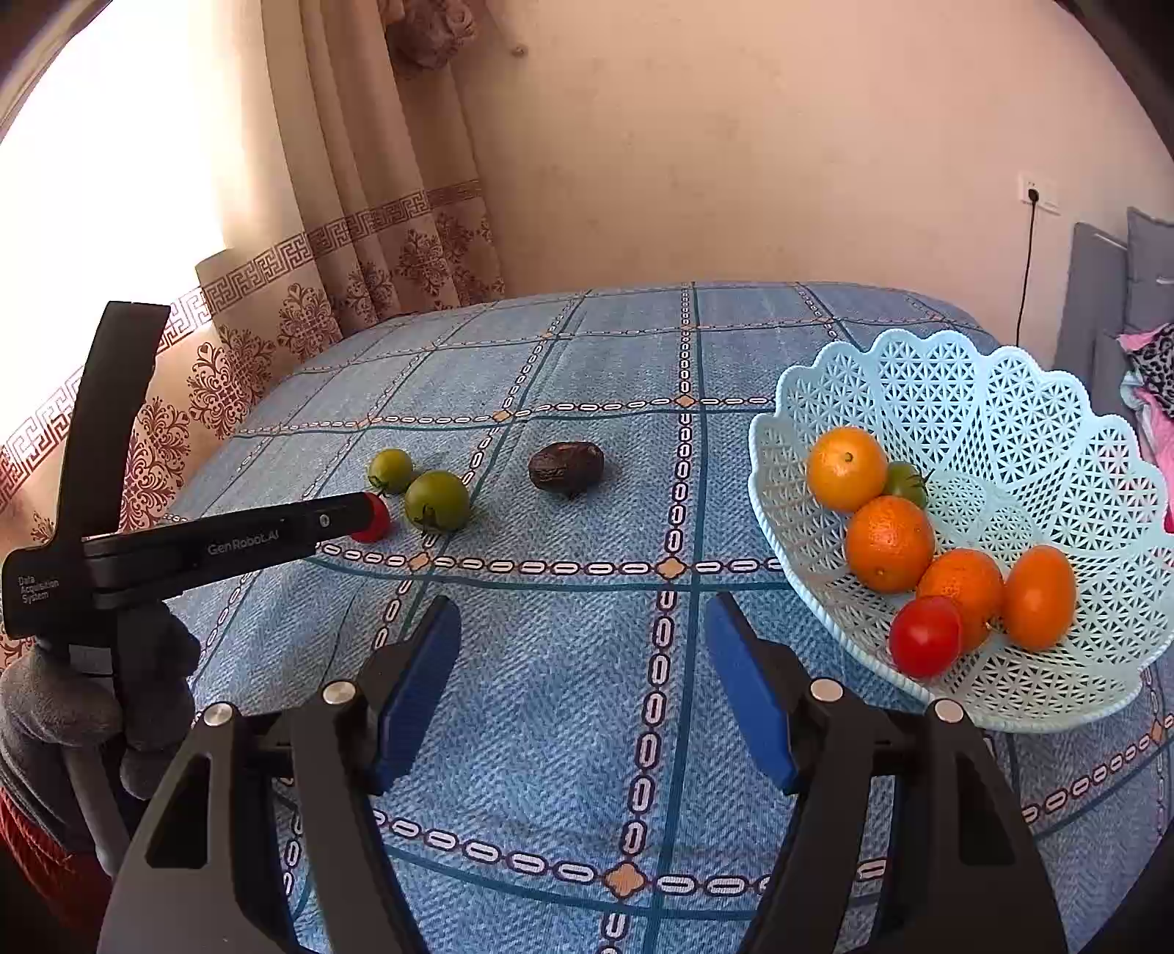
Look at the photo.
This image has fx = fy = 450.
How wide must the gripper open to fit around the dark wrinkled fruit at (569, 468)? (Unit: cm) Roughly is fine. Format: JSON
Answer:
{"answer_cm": 4}
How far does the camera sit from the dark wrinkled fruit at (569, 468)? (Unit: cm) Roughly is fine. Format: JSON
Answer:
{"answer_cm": 22}
